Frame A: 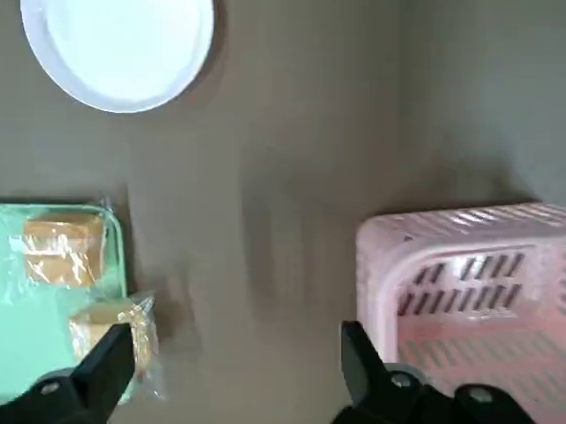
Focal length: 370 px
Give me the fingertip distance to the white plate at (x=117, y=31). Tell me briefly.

My estimate: 34.2 cm.

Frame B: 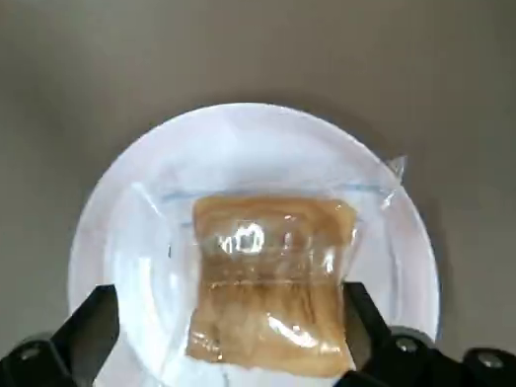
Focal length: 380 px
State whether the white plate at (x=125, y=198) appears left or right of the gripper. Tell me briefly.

Confirmed: left.

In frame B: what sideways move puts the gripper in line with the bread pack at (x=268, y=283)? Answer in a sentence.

I'd say 1.5 cm right.

